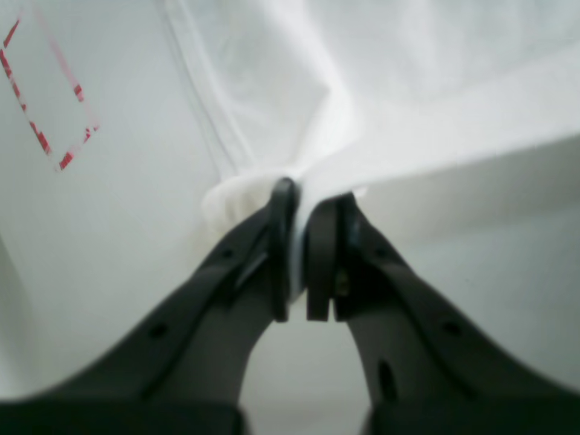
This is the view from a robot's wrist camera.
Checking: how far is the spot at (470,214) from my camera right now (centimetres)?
Measured from the camera, the spot at (470,214) is 16.9 centimetres away.
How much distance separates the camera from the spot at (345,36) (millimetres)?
The spot at (345,36) is at a depth of 188 millimetres.
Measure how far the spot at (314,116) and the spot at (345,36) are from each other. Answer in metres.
Taking depth into account, the spot at (314,116) and the spot at (345,36) are 0.048 metres apart.
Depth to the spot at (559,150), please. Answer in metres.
The estimated depth of the spot at (559,150) from the camera is 0.146 metres.
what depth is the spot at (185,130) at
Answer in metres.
In camera coordinates, the spot at (185,130) has a depth of 0.260 metres.
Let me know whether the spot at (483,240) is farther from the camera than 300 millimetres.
no
